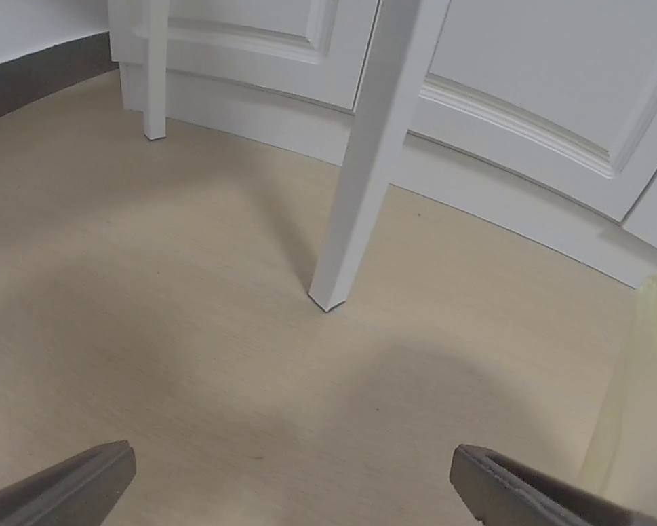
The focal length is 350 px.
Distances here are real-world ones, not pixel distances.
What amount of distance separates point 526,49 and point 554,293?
291 mm

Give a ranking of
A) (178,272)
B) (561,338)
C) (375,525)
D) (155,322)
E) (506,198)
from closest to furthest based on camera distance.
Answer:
(375,525) < (155,322) < (178,272) < (561,338) < (506,198)

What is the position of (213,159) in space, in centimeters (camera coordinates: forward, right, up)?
(45.2, -15.5, 14.3)

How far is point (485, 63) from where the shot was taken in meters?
0.359

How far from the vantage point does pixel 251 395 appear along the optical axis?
23.1cm

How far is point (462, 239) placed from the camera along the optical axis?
0.440 metres

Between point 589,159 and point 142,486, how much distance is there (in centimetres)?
56.0

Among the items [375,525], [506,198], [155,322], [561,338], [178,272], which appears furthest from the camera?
[506,198]

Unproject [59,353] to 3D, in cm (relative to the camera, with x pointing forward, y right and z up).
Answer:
(21.0, -19.9, -6.6)

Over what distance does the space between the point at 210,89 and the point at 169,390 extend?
0.433 metres

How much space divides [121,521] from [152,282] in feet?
0.620

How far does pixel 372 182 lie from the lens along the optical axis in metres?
0.218

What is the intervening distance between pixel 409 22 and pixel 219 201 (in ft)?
0.937

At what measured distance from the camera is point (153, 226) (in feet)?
1.086

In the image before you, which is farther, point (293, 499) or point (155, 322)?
point (155, 322)

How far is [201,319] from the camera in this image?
0.265 metres

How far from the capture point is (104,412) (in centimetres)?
19.2

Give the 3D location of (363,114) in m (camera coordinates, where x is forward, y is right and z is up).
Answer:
(0.197, 0.021, 0.086)

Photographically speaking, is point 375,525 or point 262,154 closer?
point 375,525

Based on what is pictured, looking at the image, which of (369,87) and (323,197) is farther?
(323,197)

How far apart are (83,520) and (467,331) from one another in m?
0.328

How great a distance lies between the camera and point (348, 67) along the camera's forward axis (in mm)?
403

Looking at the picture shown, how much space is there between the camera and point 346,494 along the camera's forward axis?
196mm
